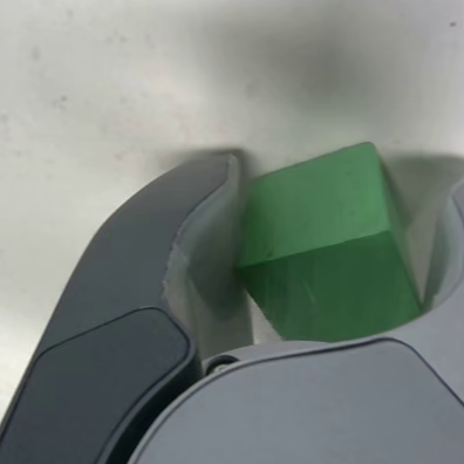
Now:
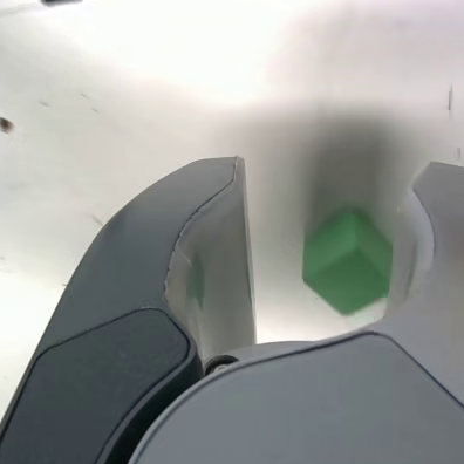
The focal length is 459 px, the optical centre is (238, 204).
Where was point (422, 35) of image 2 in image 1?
out of view
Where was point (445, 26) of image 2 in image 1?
out of view
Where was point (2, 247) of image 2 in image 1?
out of view
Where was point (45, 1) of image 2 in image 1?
out of view
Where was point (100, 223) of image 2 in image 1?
out of view
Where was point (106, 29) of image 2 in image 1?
out of view
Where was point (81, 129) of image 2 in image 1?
out of view
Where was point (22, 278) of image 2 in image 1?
out of view
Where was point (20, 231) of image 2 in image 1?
out of view
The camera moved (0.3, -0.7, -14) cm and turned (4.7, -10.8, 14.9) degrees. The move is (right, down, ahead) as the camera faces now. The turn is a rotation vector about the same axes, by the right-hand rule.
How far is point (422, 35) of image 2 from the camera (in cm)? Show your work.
Same point in image 1: out of view, so can't triangulate
Depth by eye ≈ 21.5 cm
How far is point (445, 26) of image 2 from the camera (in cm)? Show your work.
Same point in image 1: out of view, so can't triangulate
Depth by eye ≈ 21.1 cm
